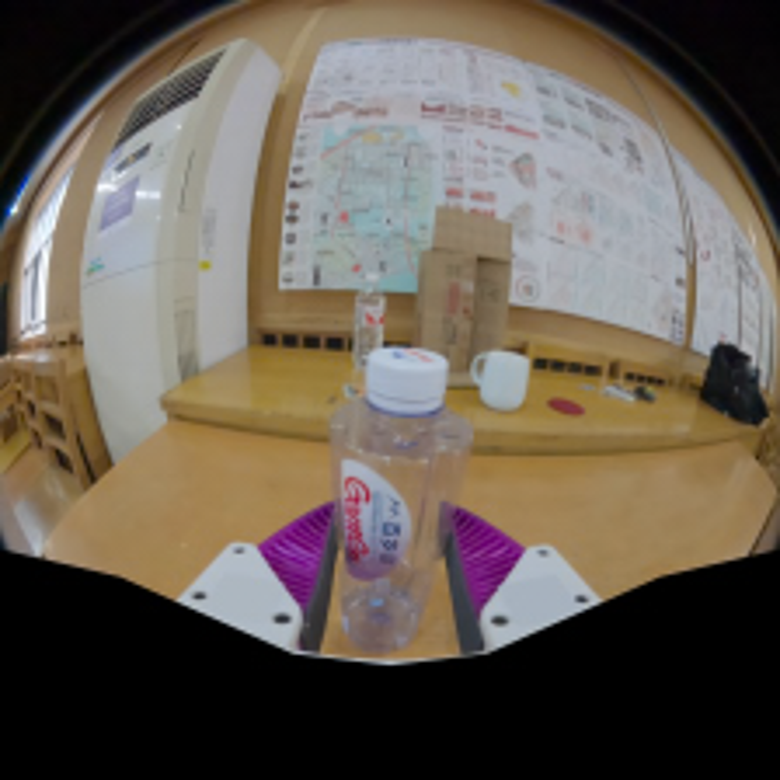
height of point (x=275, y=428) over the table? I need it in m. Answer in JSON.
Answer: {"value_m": 0.016}
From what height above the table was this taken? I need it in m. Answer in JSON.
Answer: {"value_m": 0.259}
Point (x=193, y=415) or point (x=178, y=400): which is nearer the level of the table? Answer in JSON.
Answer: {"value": "point (x=193, y=415)"}
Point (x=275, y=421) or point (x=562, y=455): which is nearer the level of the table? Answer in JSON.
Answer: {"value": "point (x=562, y=455)"}
